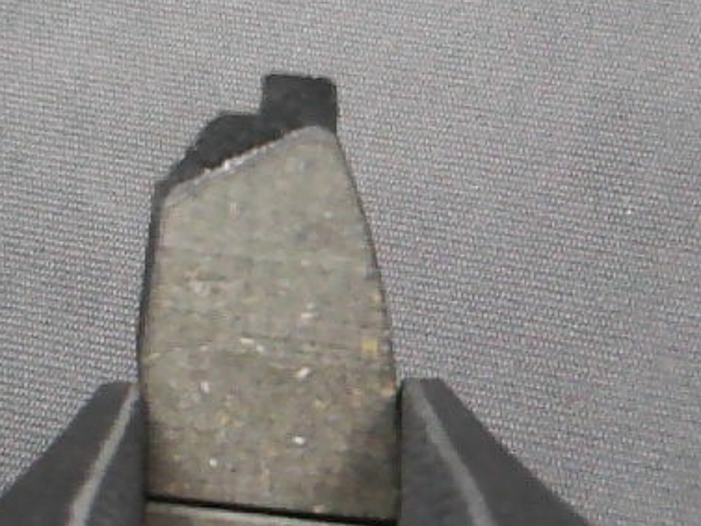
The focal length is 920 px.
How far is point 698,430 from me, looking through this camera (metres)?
0.279 m.
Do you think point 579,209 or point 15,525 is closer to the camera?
Point 15,525.
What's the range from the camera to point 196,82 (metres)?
0.300 m.
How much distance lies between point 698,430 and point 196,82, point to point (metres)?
0.186 m.
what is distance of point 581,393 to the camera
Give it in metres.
0.280 m.
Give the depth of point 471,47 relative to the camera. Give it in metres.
0.308 m.
